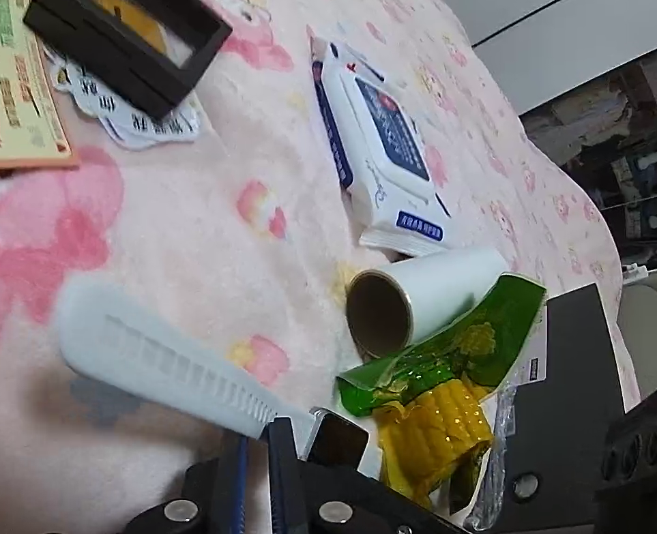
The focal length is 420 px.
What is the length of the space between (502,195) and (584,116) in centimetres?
169.5

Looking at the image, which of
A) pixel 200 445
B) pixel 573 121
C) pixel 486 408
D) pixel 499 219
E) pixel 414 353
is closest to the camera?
pixel 200 445

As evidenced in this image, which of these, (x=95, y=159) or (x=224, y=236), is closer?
(x=95, y=159)

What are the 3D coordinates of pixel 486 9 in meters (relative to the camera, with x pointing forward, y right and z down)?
(1.552, 0.766, -1.180)

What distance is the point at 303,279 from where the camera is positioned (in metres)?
0.16

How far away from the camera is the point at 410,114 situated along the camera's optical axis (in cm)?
35.7

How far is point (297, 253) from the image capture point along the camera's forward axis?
0.16 m

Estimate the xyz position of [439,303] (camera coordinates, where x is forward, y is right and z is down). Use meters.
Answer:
(0.183, 0.050, 0.015)

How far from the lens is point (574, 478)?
8.28 inches

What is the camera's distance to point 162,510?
6.8cm

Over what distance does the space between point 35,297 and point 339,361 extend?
116 millimetres

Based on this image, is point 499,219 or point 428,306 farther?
point 499,219

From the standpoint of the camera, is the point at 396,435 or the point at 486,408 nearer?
the point at 396,435

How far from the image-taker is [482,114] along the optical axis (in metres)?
0.70

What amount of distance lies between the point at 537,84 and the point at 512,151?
1.20m

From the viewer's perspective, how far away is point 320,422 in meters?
0.14

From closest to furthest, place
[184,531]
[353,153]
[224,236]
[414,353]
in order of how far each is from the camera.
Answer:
[184,531]
[224,236]
[414,353]
[353,153]

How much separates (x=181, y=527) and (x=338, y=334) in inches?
4.38

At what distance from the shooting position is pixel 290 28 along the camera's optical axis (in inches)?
9.27

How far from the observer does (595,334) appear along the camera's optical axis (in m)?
0.30

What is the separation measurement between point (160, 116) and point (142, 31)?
50 millimetres

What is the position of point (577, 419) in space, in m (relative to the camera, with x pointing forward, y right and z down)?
(0.247, 0.183, 0.098)

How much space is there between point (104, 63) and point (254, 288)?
9.3 cm
